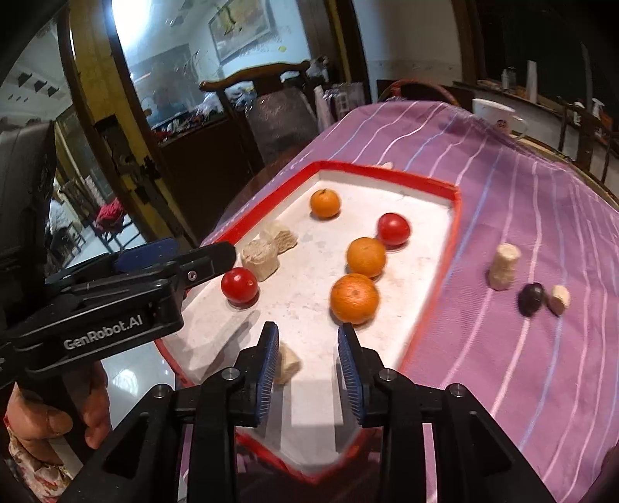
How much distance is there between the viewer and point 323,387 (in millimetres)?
142

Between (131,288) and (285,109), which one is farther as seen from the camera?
(285,109)

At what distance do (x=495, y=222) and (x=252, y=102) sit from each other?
2.281 feet

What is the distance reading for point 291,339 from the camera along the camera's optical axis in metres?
0.171

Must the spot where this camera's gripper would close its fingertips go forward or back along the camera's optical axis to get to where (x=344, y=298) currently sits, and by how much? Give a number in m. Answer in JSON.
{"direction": "forward", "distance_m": 0.025}

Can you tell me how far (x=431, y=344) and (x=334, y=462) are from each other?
0.337 feet

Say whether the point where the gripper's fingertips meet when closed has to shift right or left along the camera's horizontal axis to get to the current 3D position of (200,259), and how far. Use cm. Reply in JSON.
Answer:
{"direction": "left", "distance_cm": 5.5}

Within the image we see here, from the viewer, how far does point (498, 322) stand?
0.452 feet

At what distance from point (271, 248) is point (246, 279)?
0.037m

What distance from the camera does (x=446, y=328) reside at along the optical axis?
0.489 ft

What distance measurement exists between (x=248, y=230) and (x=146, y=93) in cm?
246.3

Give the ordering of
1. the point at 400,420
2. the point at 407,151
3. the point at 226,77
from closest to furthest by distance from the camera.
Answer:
the point at 400,420, the point at 407,151, the point at 226,77

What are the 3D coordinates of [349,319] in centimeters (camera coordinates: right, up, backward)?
(2.9, -3.6, -15.5)

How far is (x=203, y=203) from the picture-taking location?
3.623 feet

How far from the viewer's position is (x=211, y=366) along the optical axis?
0.166 meters

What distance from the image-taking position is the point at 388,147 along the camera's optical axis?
0.337 meters

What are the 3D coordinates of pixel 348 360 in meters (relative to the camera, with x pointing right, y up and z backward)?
(0.018, -0.040, -0.095)

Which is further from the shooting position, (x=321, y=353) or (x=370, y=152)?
(x=370, y=152)

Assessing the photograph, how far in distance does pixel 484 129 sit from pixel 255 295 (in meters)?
0.530

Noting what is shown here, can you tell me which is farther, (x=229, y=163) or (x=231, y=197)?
(x=231, y=197)

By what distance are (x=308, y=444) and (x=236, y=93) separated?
1.456 metres

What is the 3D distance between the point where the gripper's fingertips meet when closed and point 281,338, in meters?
0.051

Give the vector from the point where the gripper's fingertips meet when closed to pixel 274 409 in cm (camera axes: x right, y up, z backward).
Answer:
(-2.2, -5.8, -0.7)

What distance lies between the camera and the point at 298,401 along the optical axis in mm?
138

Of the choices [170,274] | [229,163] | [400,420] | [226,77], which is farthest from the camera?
[229,163]

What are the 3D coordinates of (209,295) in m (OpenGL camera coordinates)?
(-0.096, -0.029, -0.219)

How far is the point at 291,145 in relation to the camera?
71.5 centimetres
